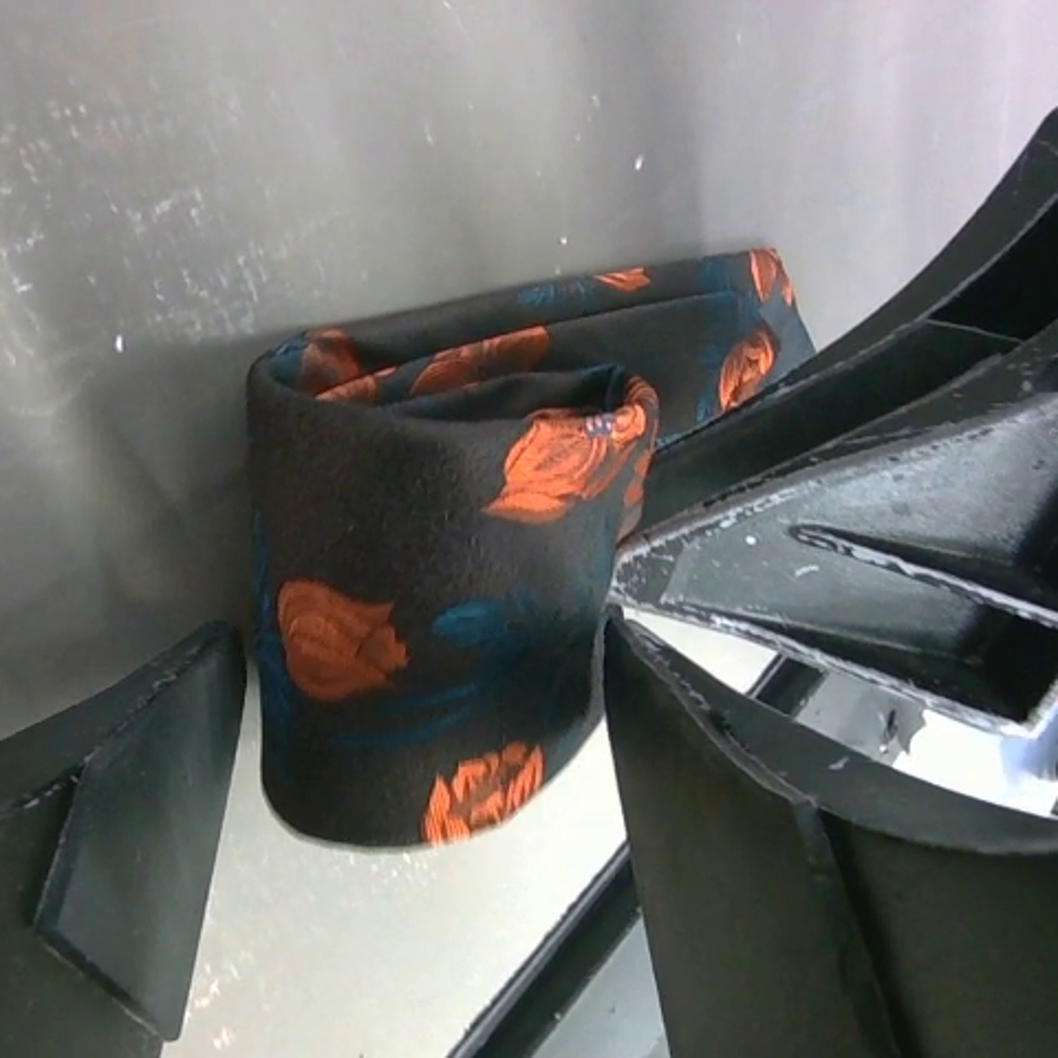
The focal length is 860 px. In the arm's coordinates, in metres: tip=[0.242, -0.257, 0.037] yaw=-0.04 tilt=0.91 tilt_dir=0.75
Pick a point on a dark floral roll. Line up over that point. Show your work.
Dark floral roll: pixel (450, 452)
Where the gripper would land: (420, 641)
Error right in the image ~ -0.014 m, ignoring height (the point only appears right of the landing spot because of the viewpoint)
Error up in the image ~ 0.037 m
Image right, in the arm's axes = (cos(yaw), sin(yaw)) = (cos(-0.04), sin(-0.04)) = (0.999, -0.040)
Image up, in the arm's axes = (-sin(yaw), cos(yaw)) = (0.040, 0.999)
Move = error right * image right + error up * image up = -0.014 * (0.999, -0.040) + 0.037 * (0.040, 0.999) = (-0.013, 0.038) m
Target = tip + move = (0.242, -0.257) + (-0.013, 0.038) = (0.229, -0.219) m
Length of the move = sqrt((-0.013)**2 + 0.038**2) = 0.040 m
Lined up already (within 0.02 m)? 0.040 >= 0.02, so no
